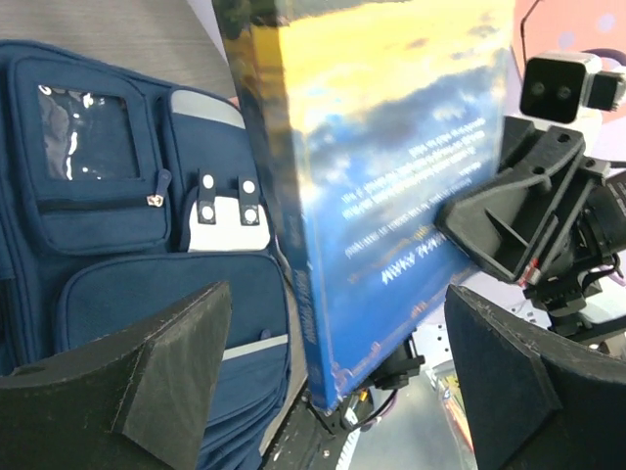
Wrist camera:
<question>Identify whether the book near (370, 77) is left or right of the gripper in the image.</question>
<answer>right</answer>
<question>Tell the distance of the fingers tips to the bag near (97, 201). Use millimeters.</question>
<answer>298</answer>
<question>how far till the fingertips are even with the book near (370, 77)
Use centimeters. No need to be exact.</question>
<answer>6</answer>
